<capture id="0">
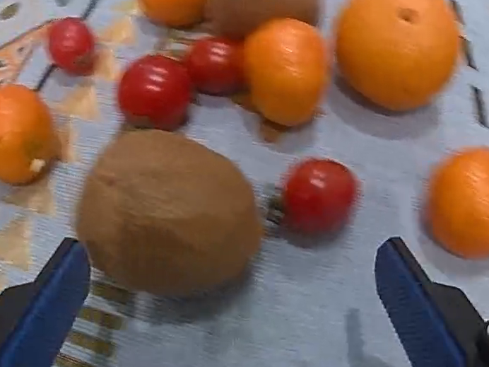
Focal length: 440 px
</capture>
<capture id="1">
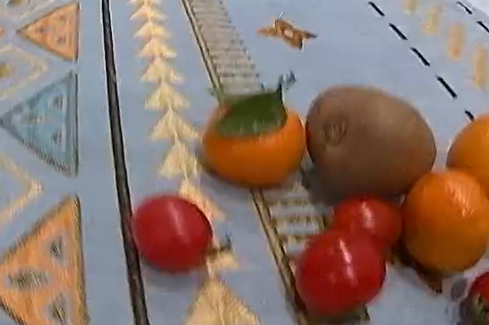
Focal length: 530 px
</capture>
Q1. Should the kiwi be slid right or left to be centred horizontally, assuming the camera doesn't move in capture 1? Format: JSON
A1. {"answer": "left"}

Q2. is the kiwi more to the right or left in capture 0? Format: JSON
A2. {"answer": "left"}

